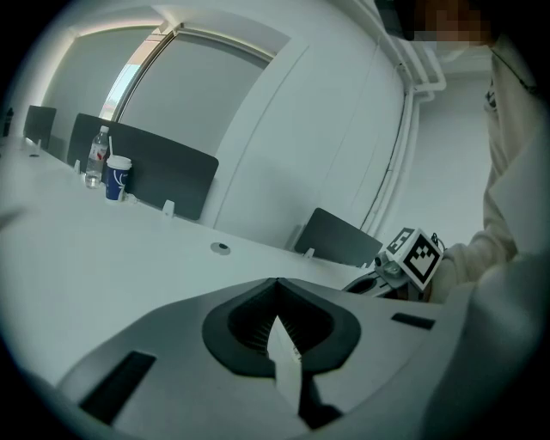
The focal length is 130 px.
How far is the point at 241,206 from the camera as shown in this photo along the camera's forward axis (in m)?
0.575

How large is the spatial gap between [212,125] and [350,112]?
0.799m

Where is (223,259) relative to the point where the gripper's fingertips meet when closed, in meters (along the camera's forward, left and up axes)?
(0.234, 0.159, -0.068)

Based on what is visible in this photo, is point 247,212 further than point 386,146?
No

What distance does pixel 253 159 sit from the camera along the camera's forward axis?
0.525 metres

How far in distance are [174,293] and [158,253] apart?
0.120 m

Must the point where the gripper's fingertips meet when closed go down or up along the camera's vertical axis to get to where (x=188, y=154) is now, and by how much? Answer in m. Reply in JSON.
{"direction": "up", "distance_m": 0.262}

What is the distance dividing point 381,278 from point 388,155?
3.895 ft

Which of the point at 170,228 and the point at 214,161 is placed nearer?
the point at 170,228

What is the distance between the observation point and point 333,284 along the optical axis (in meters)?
0.479

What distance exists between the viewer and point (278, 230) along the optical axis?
27.19 inches

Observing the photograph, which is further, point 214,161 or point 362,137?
point 362,137

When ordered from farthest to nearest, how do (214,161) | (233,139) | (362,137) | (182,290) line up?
(362,137)
(233,139)
(214,161)
(182,290)

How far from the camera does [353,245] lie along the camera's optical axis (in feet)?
2.487

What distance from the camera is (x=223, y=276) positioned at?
11.27 inches

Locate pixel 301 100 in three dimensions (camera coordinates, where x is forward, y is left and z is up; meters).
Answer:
(0.496, -0.122, 0.575)

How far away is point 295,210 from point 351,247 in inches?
18.32

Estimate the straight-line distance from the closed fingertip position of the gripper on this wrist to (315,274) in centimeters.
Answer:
46.8

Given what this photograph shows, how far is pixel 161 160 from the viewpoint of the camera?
324 mm

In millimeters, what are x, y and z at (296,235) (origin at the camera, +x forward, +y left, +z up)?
(743, -116, -101)

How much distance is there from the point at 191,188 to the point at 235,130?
27.7 centimetres

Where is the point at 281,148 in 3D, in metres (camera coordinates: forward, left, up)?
(0.552, -0.024, 0.320)

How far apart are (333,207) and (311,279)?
1.654 feet

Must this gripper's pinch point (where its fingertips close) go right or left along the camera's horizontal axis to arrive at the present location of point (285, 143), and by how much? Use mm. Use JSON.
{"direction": "right", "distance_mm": 37}

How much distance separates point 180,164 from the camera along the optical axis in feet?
1.158

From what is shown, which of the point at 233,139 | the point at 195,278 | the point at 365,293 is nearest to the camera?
the point at 365,293

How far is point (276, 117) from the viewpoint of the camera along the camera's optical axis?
0.493 metres
